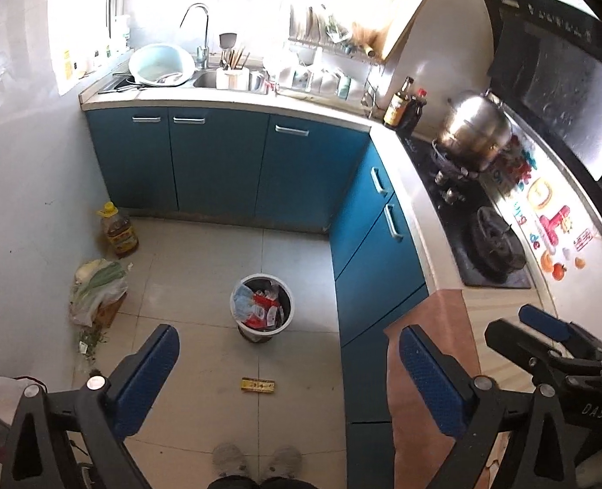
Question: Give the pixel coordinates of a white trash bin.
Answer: (291,305)

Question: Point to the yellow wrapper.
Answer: (258,385)

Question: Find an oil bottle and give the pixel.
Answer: (118,235)

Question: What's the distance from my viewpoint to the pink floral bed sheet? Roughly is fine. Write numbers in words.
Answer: can't see any pink floral bed sheet

